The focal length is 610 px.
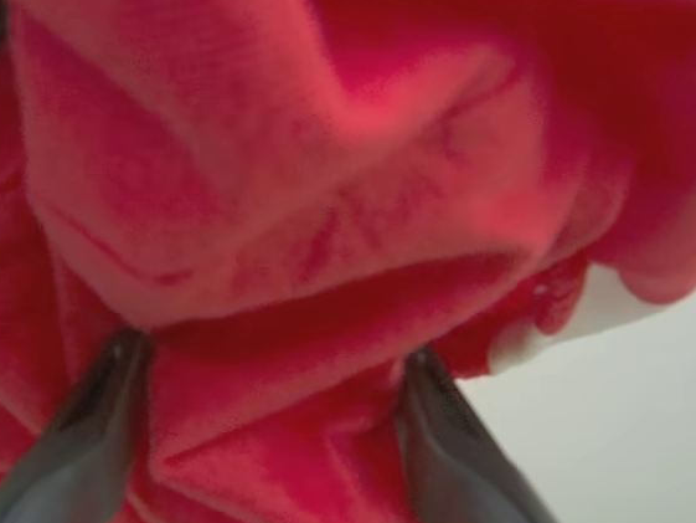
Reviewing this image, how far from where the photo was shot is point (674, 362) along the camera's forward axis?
0.570 meters

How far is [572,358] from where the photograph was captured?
1.986ft

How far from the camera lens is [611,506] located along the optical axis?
24.42 inches

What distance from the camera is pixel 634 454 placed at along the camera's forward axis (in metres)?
0.601

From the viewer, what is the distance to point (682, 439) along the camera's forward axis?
0.580 meters
